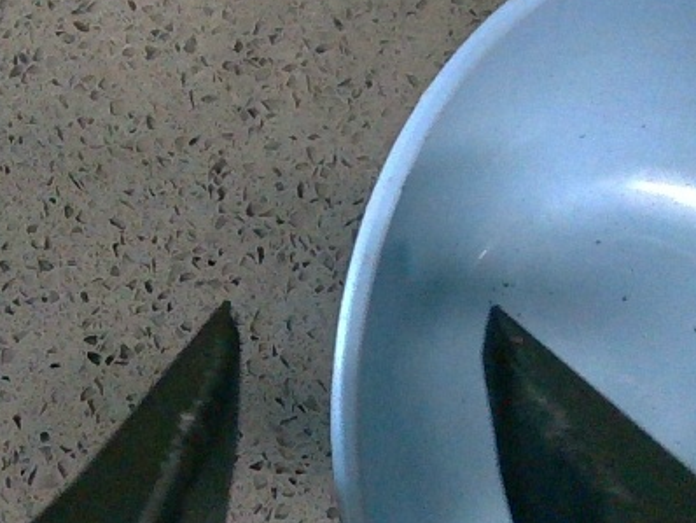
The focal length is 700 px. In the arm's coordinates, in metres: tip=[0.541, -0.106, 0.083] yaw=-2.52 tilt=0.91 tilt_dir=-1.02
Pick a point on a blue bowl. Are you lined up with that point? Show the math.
Blue bowl: at (621, 168)
Spot straight below the gripper: (349, 330)
Gap right in the picture ≈ 0.056 m
Gap up in the picture ≈ 0.035 m
Picture right, in the arm's axes = (cos(yaw), sin(yaw)) = (cos(-2.52), sin(-2.52)) = (-0.813, -0.582)
Picture up, in the arm's axes = (-sin(yaw), cos(yaw)) = (0.582, -0.813)
Move = gap right · picture right + gap up · picture up = 0.056 · (-0.813, -0.582) + 0.035 · (0.582, -0.813) = (-0.025, -0.061) m
Target = tip + move = (0.541, -0.106) + (-0.025, -0.061) = (0.516, -0.167) m
Length of the move = √((-0.025)² + (-0.061)²) = 0.066 m
Lined up (within 0.02 m)? 0.066 ≥ 0.02, so no
